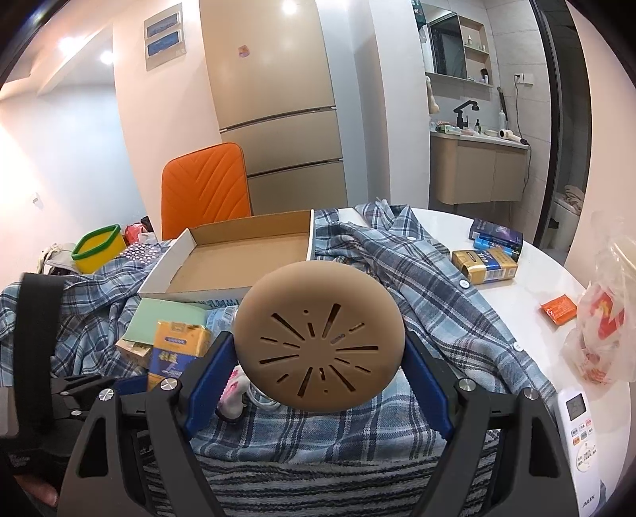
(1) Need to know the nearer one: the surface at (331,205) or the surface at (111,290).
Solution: the surface at (111,290)
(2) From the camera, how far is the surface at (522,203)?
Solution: 132 cm
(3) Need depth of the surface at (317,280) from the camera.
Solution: 9 cm
